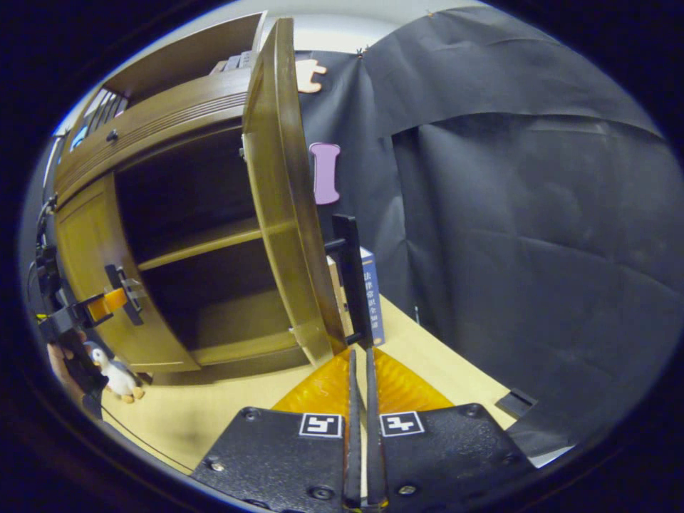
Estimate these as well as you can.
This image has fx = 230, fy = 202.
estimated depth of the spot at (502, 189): 0.481 meters
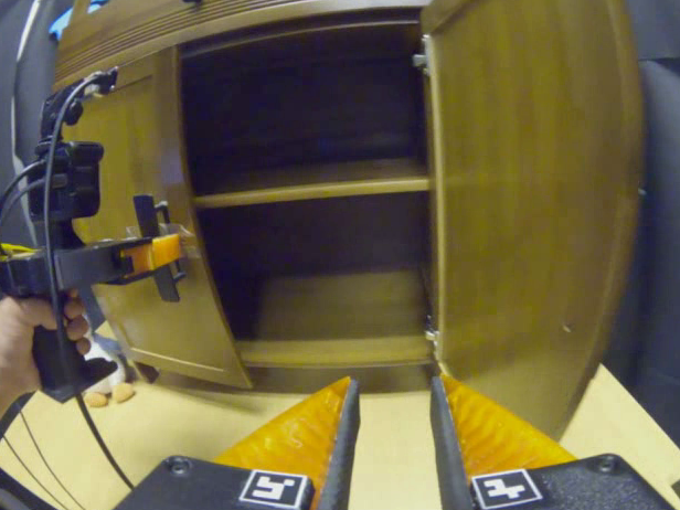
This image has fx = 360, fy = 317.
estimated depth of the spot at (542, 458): 0.069 meters
